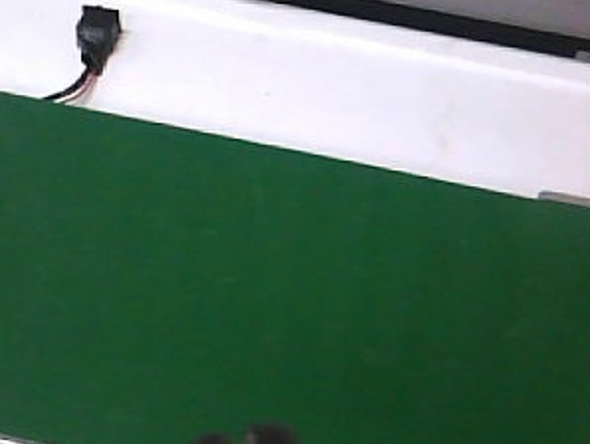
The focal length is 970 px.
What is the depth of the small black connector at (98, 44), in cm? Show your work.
Actual size ≈ 3.7 cm
Opposite edges: (98, 6), (98, 74)
Size in pixels = 74 − 6 = 68 px
Distance from the camera = focal length × actual size ÷ size in pixels = 970 × 3.7 ÷ 68 = 52.8 cm
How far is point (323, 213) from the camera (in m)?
0.36
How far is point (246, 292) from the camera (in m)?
0.34
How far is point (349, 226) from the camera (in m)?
0.36
